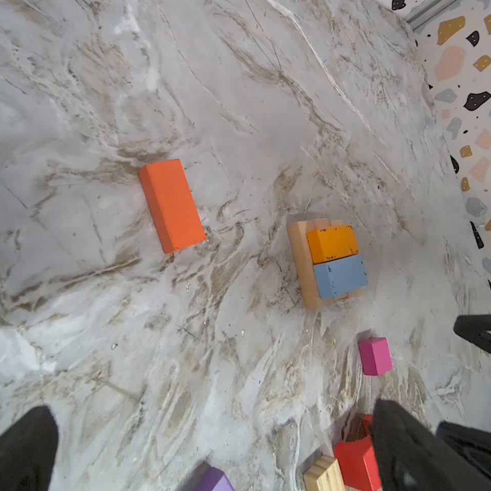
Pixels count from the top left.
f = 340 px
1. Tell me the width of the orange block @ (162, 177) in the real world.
3.2 centimeters
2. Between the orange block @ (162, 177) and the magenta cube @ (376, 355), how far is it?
26.9 centimeters
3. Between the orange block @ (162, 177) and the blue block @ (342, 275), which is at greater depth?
the blue block
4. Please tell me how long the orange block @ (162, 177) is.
5.9 centimeters
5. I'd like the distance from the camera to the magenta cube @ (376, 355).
34.6 centimeters
